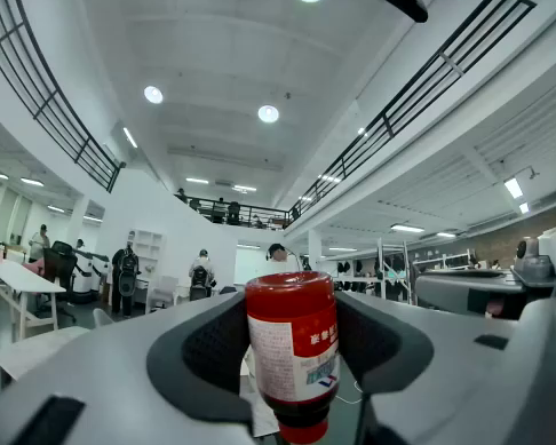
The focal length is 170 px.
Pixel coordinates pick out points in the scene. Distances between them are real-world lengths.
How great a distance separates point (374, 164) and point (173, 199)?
4.816 m

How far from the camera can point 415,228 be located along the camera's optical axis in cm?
365.0

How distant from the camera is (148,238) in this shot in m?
3.903

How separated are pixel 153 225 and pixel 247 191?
6.048 metres

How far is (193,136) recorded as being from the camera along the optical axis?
235.25 inches

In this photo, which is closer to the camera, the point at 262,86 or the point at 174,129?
the point at 262,86

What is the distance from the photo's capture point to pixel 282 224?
23.748ft

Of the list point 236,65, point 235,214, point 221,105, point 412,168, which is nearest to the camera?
point 412,168

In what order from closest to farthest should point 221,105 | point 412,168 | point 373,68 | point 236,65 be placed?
point 412,168, point 373,68, point 236,65, point 221,105

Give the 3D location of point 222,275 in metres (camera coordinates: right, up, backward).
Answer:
(-1.465, -1.395, -4.437)

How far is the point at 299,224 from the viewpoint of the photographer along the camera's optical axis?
200.66 inches

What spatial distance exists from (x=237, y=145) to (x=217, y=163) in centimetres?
152.9

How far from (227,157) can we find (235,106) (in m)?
2.636

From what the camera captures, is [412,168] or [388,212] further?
[388,212]

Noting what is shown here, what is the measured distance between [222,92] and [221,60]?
1.013 metres

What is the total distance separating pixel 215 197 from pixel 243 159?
3576 mm

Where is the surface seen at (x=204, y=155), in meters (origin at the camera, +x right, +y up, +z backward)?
(-3.276, 2.916, -7.005)

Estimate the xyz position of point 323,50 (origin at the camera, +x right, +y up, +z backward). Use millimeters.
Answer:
(1036, 4187, -2991)

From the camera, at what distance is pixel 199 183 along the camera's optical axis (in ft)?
29.267

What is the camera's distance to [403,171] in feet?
6.040

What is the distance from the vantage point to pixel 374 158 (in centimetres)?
222.9

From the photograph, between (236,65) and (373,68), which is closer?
(373,68)

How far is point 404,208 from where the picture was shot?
10.715ft
